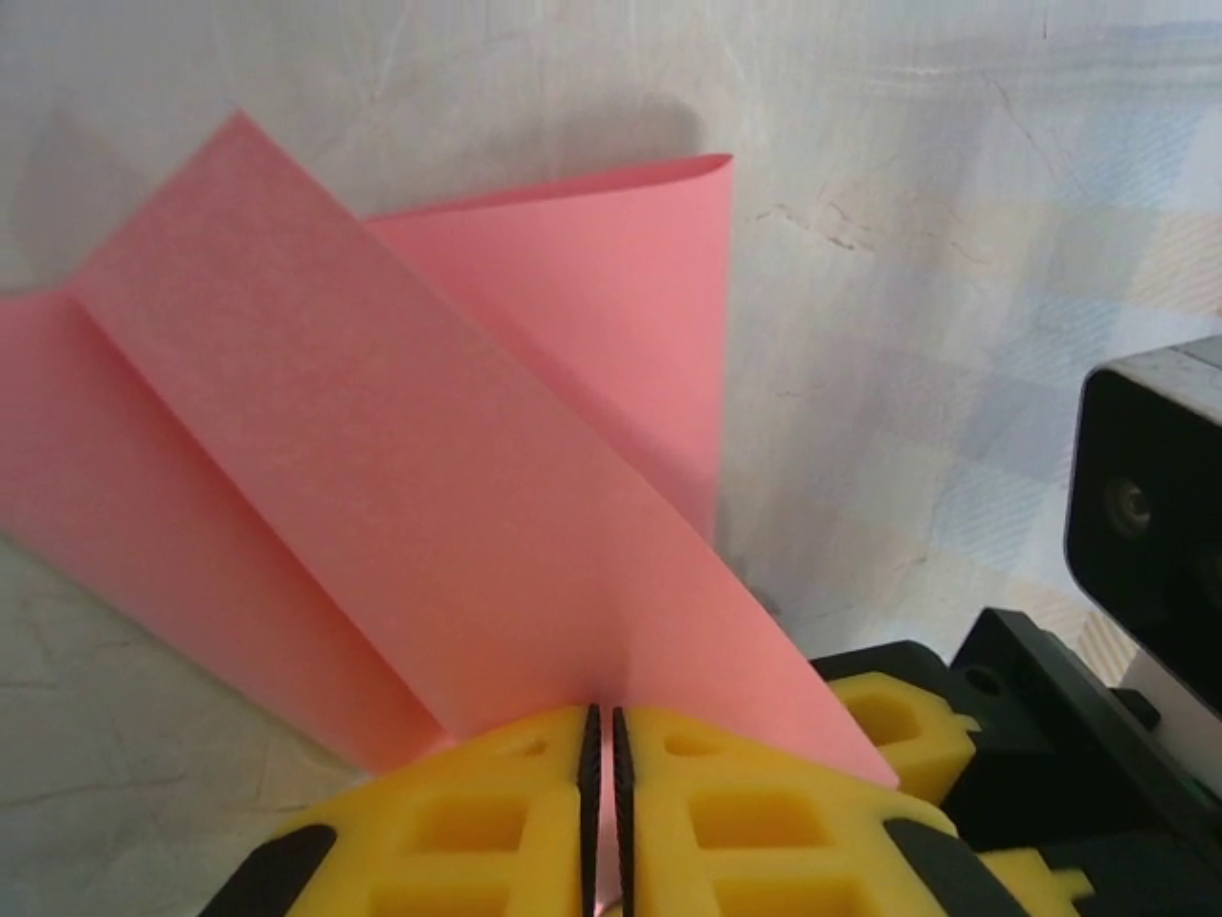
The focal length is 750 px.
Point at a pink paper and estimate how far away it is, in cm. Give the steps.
Position in the image: (506, 562)
Opposite edges: (371, 640), (586, 428)
Size in the image = sqrt((586 - 371)^2 + (640 - 428)^2) = 302 px
Real size: about 3.0 cm
Distance = focal length * real size / size in the image = 750 * 3.0 / 302 = 7.5 cm
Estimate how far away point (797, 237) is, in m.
0.12
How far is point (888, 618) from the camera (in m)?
0.22
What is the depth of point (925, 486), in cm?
20.2
